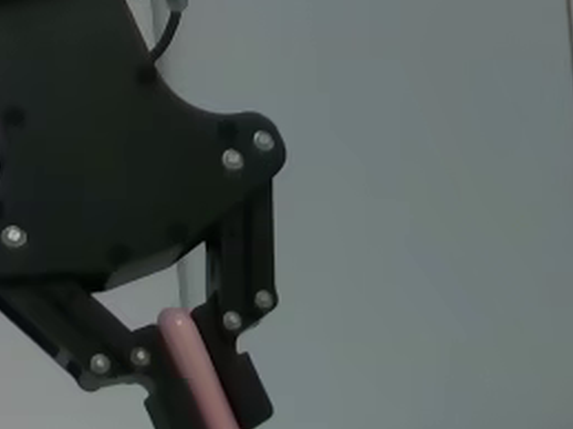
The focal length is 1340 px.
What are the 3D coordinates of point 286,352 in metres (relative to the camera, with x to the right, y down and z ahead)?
(0.000, 0.100, 0.968)

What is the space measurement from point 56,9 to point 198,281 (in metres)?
0.697

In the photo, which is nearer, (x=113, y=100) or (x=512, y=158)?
(x=113, y=100)

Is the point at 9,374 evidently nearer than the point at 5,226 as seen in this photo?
No

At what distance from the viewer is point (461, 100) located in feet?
2.679

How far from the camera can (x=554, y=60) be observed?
761 mm

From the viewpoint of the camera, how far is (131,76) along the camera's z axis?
0.347m

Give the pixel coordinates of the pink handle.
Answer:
[217, 423]

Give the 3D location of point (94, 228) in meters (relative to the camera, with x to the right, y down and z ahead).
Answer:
(-0.048, 0.004, 0.336)

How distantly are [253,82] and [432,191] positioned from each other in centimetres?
18.5

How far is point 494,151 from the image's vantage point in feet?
2.626

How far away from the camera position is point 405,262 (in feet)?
2.845

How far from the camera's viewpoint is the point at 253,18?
95.7 centimetres

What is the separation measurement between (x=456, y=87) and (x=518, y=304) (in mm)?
136

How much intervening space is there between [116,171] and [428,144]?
0.519 meters

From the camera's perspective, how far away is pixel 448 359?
2.779 feet

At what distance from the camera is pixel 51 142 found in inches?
13.35
